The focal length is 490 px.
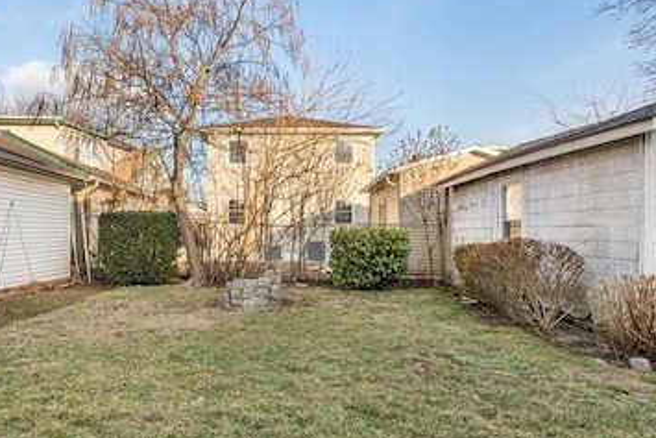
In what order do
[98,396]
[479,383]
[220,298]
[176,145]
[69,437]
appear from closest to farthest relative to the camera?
[69,437], [98,396], [479,383], [220,298], [176,145]

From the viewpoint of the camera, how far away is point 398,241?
37.2ft

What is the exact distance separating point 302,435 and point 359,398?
0.87 metres

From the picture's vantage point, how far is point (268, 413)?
353 centimetres

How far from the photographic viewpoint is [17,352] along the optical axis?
4.85 m

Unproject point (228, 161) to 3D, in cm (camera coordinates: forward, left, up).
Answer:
(1531, 322, 182)

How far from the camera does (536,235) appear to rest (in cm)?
917

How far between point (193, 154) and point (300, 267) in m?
3.93

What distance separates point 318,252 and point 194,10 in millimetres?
8200

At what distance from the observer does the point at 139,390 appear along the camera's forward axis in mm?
3850

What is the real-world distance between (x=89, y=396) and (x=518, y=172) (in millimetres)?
8548

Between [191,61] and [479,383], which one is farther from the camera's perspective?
[191,61]

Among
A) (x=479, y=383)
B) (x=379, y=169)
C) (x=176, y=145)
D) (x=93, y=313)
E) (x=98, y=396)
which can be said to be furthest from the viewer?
(x=379, y=169)

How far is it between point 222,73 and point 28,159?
451 cm

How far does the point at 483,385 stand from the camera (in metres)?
4.45

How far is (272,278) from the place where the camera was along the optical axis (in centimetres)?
860

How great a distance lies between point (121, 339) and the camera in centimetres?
563

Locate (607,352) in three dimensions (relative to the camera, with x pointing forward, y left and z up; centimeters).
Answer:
(586, -304, -147)

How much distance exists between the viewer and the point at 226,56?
10967 millimetres

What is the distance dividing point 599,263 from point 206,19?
880 cm

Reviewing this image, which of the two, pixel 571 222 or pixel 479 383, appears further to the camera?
pixel 571 222

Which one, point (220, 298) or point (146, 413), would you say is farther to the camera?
point (220, 298)

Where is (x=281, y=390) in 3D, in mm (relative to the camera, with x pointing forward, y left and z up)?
(4034, 401, -1408)
